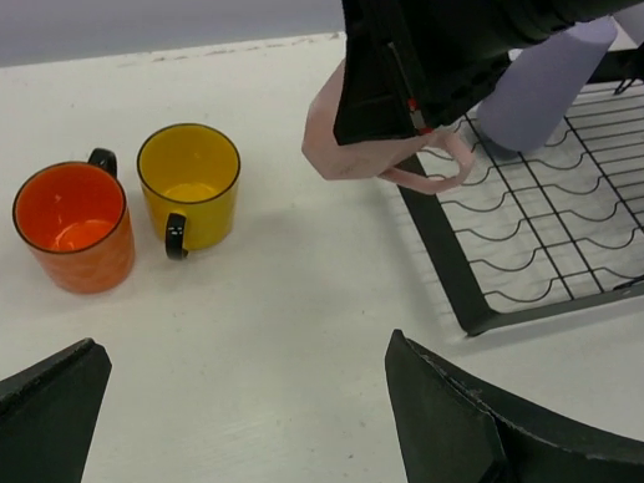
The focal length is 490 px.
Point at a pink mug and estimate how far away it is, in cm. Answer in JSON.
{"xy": [376, 157], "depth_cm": 34.0}
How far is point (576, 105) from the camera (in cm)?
60.9
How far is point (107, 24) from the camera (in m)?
0.576
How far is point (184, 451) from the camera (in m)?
0.392
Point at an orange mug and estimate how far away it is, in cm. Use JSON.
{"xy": [71, 219], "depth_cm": 44.2}
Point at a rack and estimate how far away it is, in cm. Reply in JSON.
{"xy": [551, 230], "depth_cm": 51.3}
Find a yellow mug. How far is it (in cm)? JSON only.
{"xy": [188, 162], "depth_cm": 46.3}
